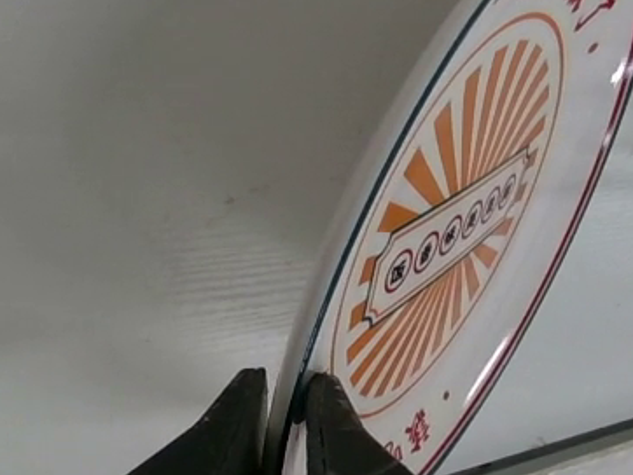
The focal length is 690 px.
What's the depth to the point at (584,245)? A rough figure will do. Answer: About 0.27 metres from the camera.
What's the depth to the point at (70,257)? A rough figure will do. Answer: About 0.18 metres from the camera.
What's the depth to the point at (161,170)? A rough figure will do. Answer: About 0.17 metres from the camera.
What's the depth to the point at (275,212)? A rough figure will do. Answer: About 0.20 metres from the camera.
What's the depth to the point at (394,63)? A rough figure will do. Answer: About 0.18 metres from the camera.
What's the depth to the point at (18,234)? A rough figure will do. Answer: About 0.17 metres from the camera.
